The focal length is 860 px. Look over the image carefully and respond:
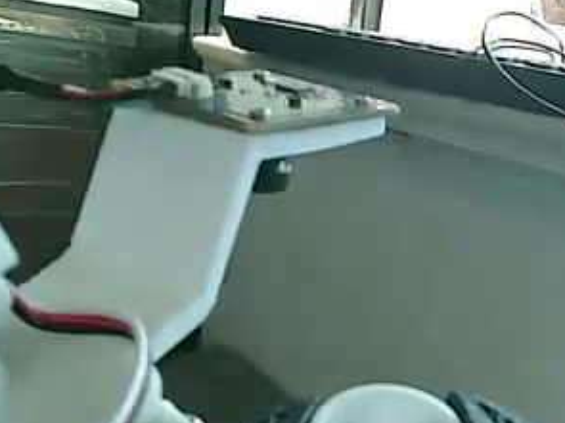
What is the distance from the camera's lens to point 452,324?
554mm

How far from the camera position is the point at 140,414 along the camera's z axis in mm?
130

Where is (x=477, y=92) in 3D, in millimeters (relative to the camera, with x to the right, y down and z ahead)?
(110, -68, 484)

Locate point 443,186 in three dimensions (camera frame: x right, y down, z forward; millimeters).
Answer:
(102, -16, 546)

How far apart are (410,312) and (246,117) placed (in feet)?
1.493

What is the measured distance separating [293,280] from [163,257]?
1.759ft

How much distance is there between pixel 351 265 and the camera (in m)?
0.628

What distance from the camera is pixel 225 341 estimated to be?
2.519 feet

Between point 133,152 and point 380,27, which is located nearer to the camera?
point 133,152

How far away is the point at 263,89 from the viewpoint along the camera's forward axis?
0.551 ft

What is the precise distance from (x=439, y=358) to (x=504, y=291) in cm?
7.8

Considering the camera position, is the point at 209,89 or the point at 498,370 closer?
the point at 209,89

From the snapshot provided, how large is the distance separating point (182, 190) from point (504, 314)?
1.324 ft

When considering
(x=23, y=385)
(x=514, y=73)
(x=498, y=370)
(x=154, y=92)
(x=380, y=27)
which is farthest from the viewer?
(x=380, y=27)

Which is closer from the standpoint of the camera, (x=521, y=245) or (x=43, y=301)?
(x=43, y=301)

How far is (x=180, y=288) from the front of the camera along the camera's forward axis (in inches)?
5.79

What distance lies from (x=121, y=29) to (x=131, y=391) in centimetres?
64.0

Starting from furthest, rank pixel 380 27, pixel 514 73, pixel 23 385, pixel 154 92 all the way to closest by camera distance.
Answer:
1. pixel 380 27
2. pixel 514 73
3. pixel 154 92
4. pixel 23 385

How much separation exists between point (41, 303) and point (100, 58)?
1.976ft

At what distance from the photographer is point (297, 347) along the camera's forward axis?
68.8cm

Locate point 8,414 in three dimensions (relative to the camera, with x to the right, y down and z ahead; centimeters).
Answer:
(-3.8, 2.9, 12.9)

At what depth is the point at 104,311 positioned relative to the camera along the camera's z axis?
5.56 inches

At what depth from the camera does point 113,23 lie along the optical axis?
73.0 cm
